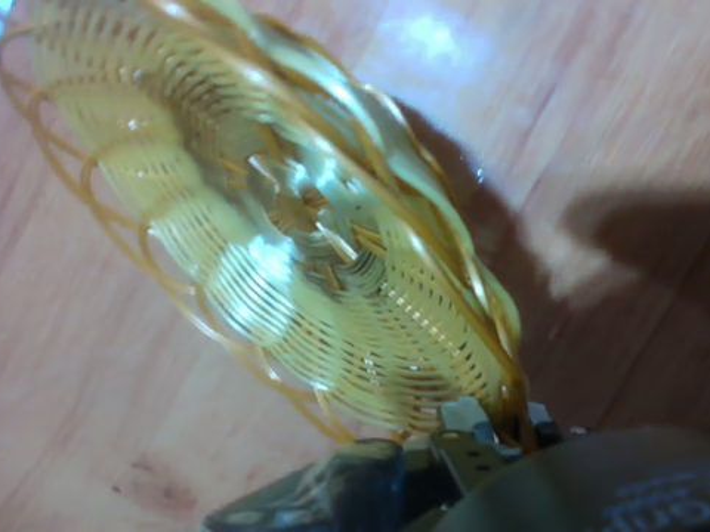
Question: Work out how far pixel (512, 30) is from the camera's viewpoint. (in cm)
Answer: About 29.6 cm.

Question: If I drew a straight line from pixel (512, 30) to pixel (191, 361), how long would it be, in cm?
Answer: About 22.6 cm.

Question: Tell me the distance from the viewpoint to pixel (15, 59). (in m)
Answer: About 0.340 m.

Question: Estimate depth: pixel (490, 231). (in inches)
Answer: About 12.3 in.

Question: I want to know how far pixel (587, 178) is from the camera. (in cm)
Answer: About 30.1 cm.

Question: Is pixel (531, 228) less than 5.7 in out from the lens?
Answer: Nope.

